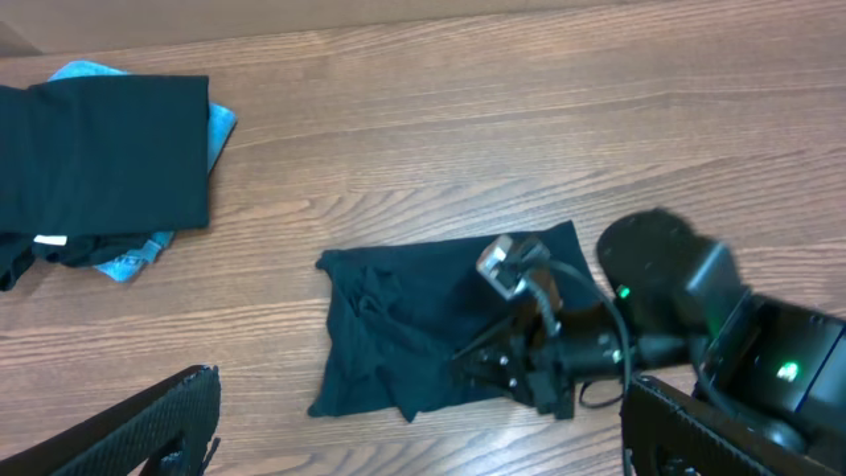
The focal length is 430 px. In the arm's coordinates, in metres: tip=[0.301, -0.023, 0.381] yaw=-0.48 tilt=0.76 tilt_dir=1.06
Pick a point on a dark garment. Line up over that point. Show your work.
Dark garment: pixel (415, 303)
Where the gripper would land: (413, 376)
Error right in the picture ≈ 0.002 m
Error up in the picture ≈ 0.079 m
Picture right, in the arm's axes = (cos(yaw), sin(yaw)) = (cos(-0.48), sin(-0.48)) = (0.887, -0.462)
Picture up, in the arm's axes = (-sin(yaw), cos(yaw)) = (0.462, 0.887)
Move = error right * picture right + error up * picture up = 0.002 * (0.887, -0.462) + 0.079 * (0.462, 0.887) = (0.038, 0.069) m
Target = tip + move = (0.301, -0.023) + (0.038, 0.069) = (0.339, 0.046) m
Length of the move = sqrt(0.038^2 + 0.069^2) = 0.079 m
Lined up before moving (within 0.02 m)? 0.079 >= 0.02, so no
